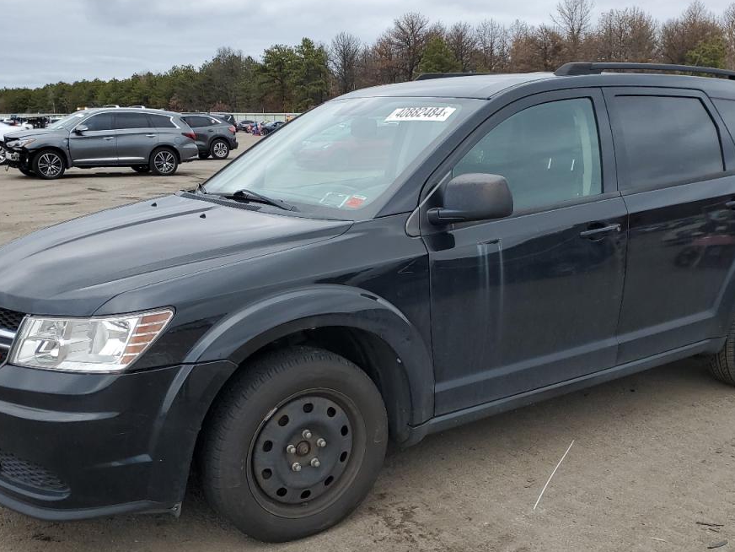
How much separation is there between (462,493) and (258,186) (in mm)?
1774

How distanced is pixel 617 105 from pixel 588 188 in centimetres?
52

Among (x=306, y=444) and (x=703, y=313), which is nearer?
(x=306, y=444)

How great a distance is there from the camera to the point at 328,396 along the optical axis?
3333 millimetres

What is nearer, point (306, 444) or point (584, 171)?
point (306, 444)

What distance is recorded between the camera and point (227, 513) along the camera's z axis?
318 centimetres

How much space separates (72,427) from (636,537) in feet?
7.17

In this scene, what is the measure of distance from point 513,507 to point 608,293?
1.18m

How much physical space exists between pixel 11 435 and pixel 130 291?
652mm

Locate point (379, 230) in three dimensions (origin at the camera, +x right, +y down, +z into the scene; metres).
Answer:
(0.05, -0.18, 3.51)

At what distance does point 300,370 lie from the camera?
3.21 metres

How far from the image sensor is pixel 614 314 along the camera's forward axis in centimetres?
420

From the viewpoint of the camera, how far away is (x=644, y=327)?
4370 millimetres

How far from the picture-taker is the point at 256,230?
11.6ft

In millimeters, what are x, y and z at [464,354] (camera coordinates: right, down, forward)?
(420, 339, 3705)

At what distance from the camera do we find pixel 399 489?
3.85 m

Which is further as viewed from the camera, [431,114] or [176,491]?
[431,114]

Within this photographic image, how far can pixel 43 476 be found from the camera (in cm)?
306

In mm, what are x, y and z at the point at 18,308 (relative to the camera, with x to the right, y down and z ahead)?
(-1259, 119, 3137)

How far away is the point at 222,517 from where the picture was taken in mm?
3406

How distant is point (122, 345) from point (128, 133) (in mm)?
19768
